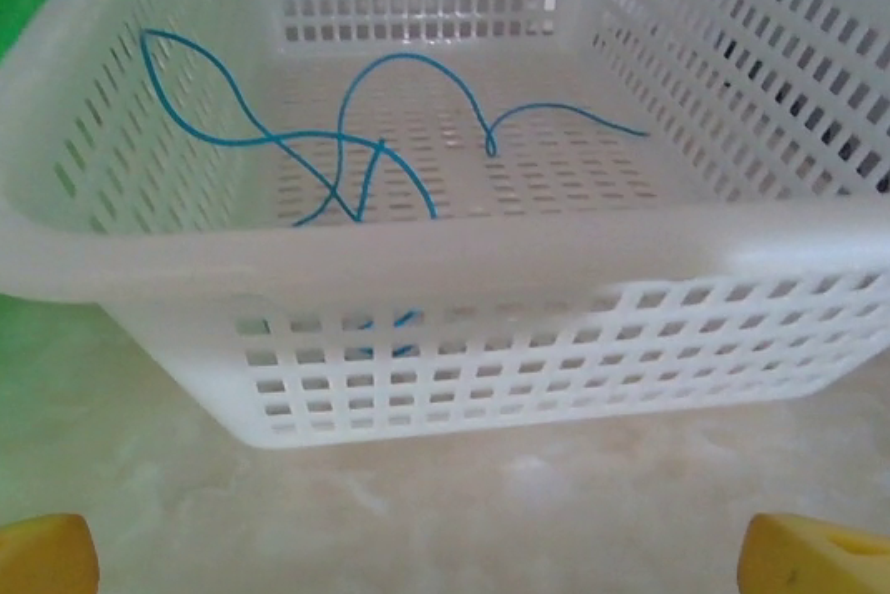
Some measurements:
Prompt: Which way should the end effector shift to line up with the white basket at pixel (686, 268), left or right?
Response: Right, that's it.

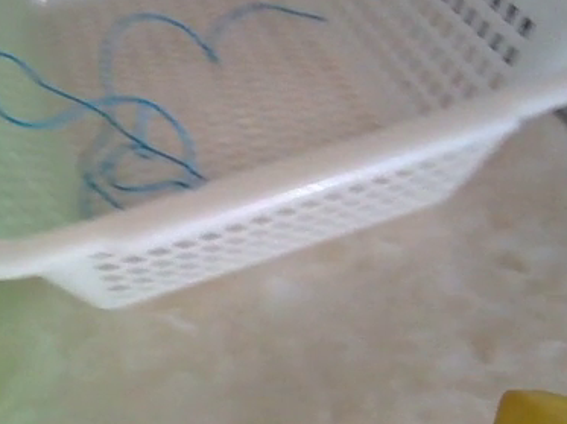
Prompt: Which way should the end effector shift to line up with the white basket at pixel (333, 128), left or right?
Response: Right, that's it.

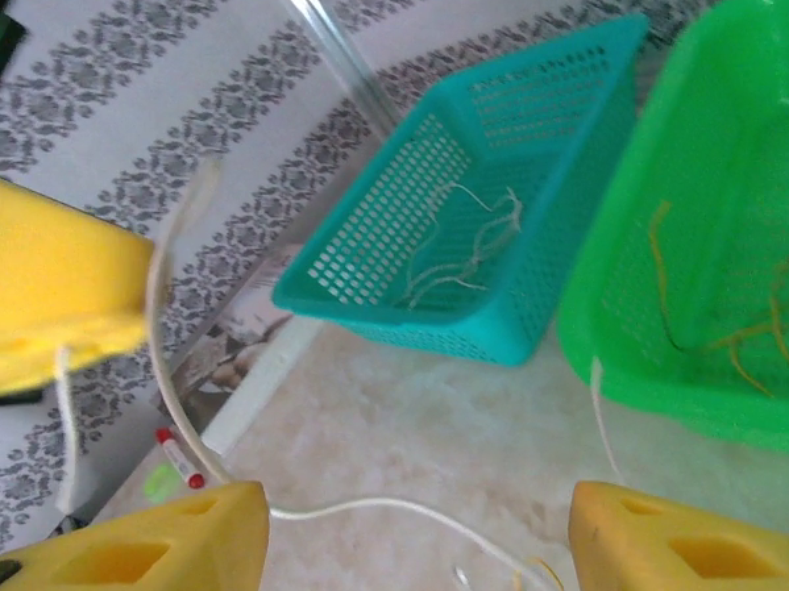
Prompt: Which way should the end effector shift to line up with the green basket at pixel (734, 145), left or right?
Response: Right, that's it.

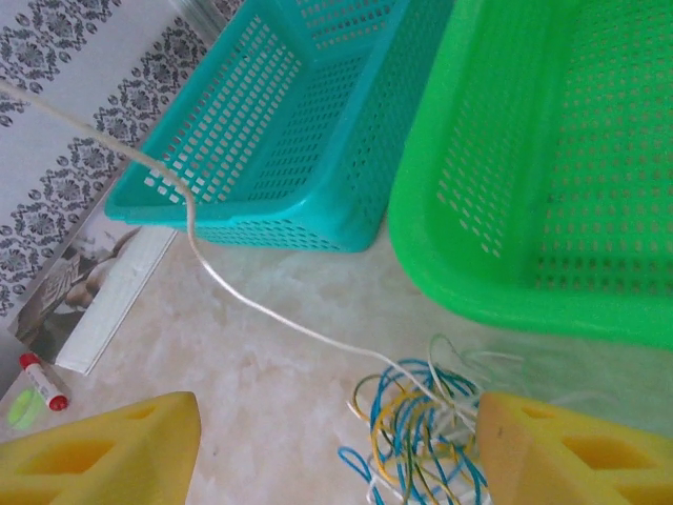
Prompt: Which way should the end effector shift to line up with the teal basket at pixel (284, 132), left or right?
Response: Left, that's it.

